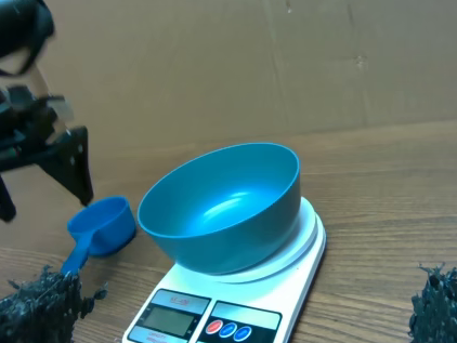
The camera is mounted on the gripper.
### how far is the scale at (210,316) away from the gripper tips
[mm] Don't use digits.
two hundred forty-three millimetres

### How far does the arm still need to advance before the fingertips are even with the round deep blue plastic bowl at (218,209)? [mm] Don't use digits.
two hundred eighty-nine millimetres

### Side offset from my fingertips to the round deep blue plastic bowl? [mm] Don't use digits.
left: forty-three millimetres

